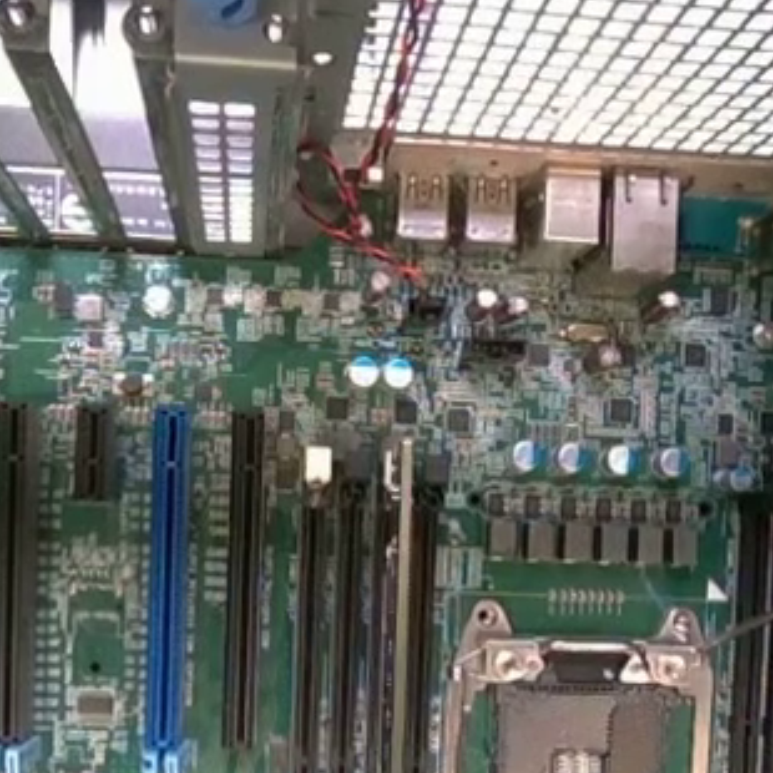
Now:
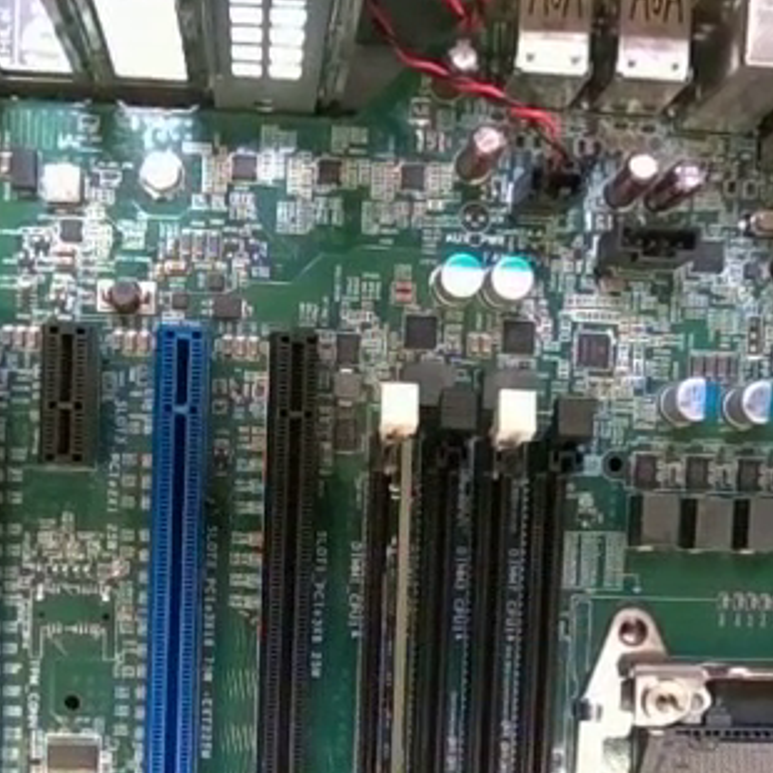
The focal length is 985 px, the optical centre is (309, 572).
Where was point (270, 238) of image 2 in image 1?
[233, 344]
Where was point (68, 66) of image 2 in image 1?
[92, 226]
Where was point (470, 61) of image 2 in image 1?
[366, 228]
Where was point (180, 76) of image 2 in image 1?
[169, 233]
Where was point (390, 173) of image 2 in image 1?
[316, 299]
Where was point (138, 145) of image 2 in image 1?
[141, 281]
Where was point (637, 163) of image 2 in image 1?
[482, 295]
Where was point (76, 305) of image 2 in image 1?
[98, 390]
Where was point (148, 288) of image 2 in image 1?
[148, 378]
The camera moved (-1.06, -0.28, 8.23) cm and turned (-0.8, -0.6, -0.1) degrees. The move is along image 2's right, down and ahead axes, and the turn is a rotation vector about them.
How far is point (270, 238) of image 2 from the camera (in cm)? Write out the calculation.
Match in image 1: (233, 344)
Lens distortion: small
Without the rotation = (233, 344) rotated by (0.8, 0.6, 0.1) degrees = (244, 330)
Parallax in y = 330 - 238 = 92 px
Pixels from centre = 330 - 572 = -242 px
Depth = (focal length * move down - pixels from centre * move ahead) / parallax = (985 * (-0.28) - (-242) * 8.23) / 92 = (-275.8 - (-1991.66)) / 92 = 1715.86 / 92 = 18.7 cm
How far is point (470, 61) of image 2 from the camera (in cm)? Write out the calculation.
Match in image 1: (366, 228)
Lens distortion: small
Without the rotation = (366, 228) rotated by (0.8, 0.6, 0.1) degrees = (377, 212)
Parallax in y = 212 - 61 = 151 px
Pixels from centre = 212 - 572 = -360 px
Depth = (focal length * move down - pixels from centre * move ahead) / parallax = (985 * (-0.28) - (-360) * 8.23) / 151 = (-275.8 - (-2962.8)) / 151 = 2687 / 151 = 17.8 cm
